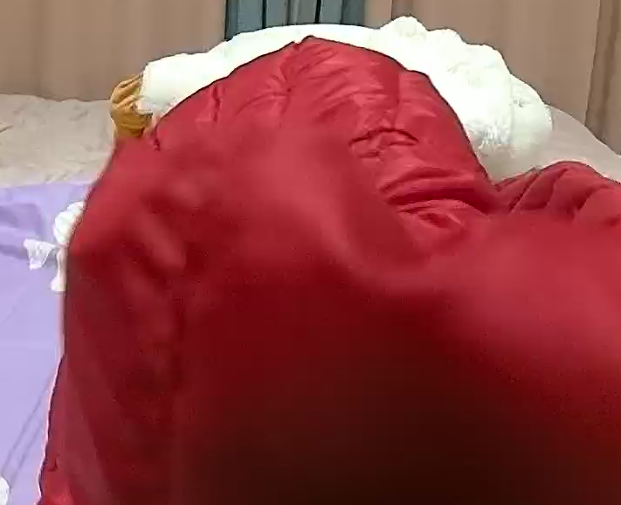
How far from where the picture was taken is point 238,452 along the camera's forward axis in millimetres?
44

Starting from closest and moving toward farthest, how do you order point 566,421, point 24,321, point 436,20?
point 566,421, point 24,321, point 436,20

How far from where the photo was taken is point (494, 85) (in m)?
0.634

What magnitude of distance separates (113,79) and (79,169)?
0.792 metres

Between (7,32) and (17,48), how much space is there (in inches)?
2.66

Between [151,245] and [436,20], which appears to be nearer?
[151,245]

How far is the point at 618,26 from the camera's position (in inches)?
49.29

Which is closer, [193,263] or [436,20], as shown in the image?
[193,263]

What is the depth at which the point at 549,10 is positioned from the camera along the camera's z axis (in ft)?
4.060

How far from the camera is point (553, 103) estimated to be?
4.347ft

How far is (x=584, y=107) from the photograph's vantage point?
52.11 inches

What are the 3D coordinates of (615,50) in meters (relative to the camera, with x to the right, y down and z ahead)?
(0.838, -0.616, 1.277)

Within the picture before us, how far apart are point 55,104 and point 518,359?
146.2 centimetres

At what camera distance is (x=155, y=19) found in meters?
1.309

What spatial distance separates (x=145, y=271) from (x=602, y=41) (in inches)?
63.01

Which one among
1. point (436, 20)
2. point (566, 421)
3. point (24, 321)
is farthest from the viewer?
point (436, 20)

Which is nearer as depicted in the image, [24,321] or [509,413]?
[509,413]

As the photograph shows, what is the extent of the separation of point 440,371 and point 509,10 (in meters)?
1.465

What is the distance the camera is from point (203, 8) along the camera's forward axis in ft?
4.248

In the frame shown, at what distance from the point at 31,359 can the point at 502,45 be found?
51.86 inches

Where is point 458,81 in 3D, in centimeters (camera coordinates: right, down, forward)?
(18.1, -22.1, 63.8)

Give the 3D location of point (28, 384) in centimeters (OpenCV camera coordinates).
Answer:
(-20.7, 8.7, 34.2)

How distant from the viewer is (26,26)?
1306 millimetres
